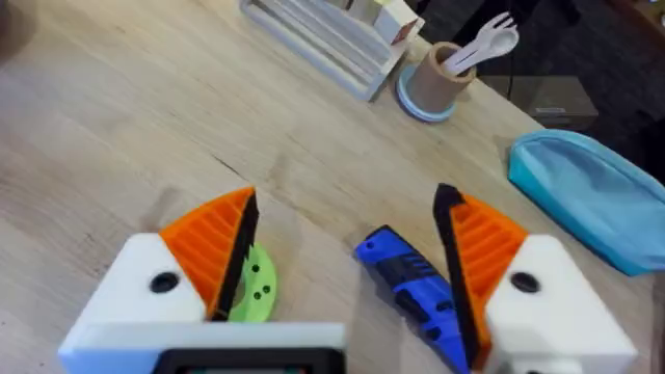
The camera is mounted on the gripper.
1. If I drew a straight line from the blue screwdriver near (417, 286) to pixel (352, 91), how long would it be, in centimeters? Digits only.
23.1
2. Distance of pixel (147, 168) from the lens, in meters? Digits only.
0.332
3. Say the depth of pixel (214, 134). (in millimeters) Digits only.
365
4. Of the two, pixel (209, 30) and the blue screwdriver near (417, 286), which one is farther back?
pixel (209, 30)
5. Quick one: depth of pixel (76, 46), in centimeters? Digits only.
35.3
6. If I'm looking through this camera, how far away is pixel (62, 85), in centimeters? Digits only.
33.4
